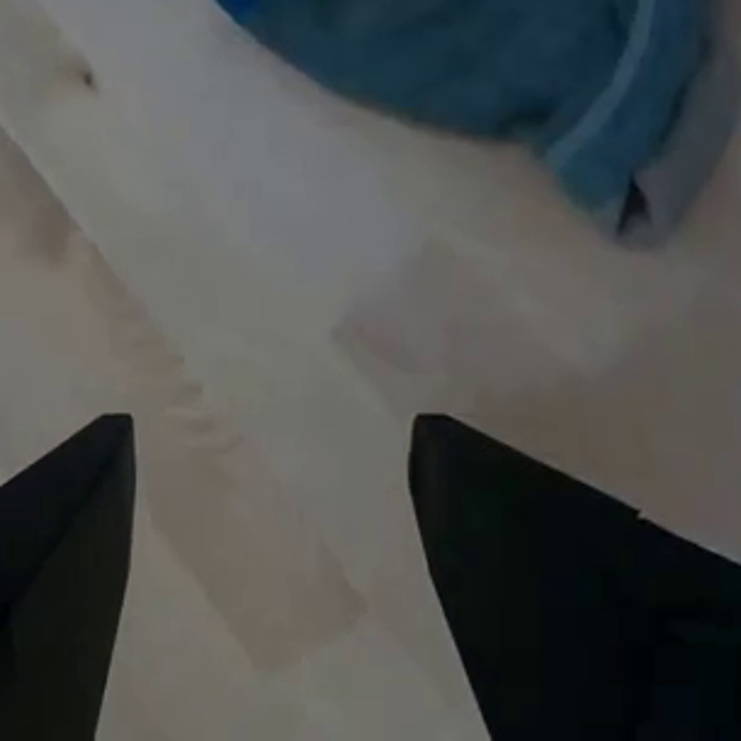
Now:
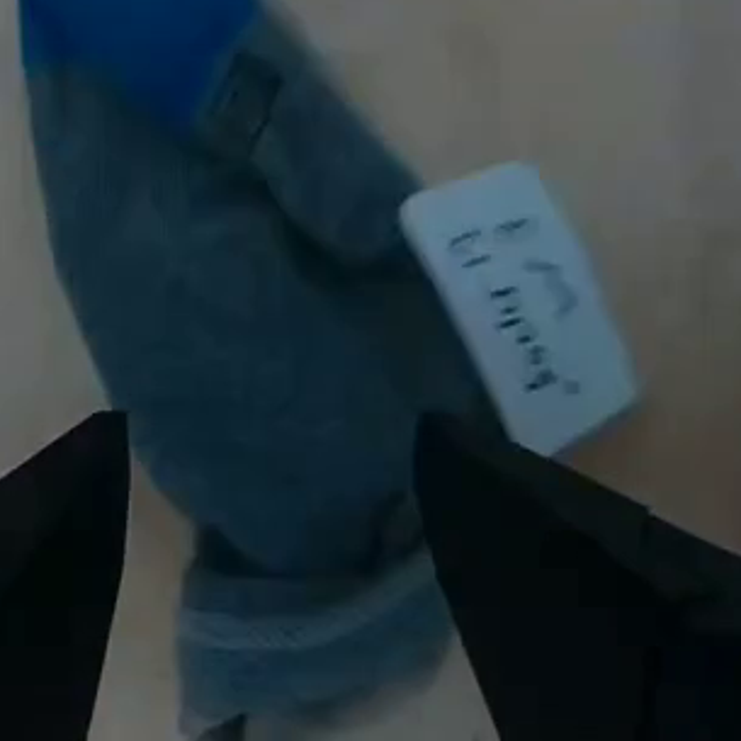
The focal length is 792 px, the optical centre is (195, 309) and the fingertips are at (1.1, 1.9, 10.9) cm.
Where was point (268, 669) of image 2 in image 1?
[609, 134]
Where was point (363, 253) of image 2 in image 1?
out of view
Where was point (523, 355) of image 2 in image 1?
out of view
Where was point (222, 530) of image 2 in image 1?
[522, 107]
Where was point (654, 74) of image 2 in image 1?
out of view
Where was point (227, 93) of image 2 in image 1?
out of view
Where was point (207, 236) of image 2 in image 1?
out of view
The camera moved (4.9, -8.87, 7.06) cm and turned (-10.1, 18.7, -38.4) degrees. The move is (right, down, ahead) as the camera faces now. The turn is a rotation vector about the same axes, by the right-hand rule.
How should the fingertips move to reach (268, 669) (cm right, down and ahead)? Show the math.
Same point in image 1: (609, 134)
Lens distortion: small
Without the rotation = (609, 134) rotated by (10.1, -18.7, 38.4) degrees = (399, 215)
Shift in y = 215 - 669 = -454 px
Pixels from centre = 215 - 309 = -94 px
Depth = (focal length · move down - pixels from centre · move ahead) / shift = (792 · (-8.87) - (-94) · 7.06) / (-454) = (-7025.04 - (-663.64)) / (-454) = -6361.4 / (-454) = 14.0 cm
Right of the camera = (x - centre x) · depth / focal length = (268 - 195) · 14.0 / 792 = 1.3 cm
Down from the camera = (y - centre y) · depth / focal length = (669 - 309) · 14.0 / 792 = 6.4 cm
Offset = (right, down, depth) - fingertips = (1.3, 6.4, 14.0) - (1.1, 1.9, 10.9) = (0.2, 4.5, 3.1) cm
Would closing now pinch that exact spot? no
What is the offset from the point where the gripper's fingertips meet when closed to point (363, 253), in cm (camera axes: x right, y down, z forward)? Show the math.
Same point in image 1: out of view, so can't triangulate
Estimated depth ≈ 14.9 cm
Right of the camera = (x - centre x) · depth / focal length = (363 - 195) · 14.9 / 792 = 3.2 cm
Down from the camera = (y - centre y) · depth / focal length = (253 - 309) · 14.9 / 792 = -1.1 cm
Offset = (right, down, depth) - fingertips = (3.2, -1.1, 14.9) - (1.1, 1.9, 10.9) = (2.1, -3.0, 4.0) cm
Would closing now pinch that exact spot? no
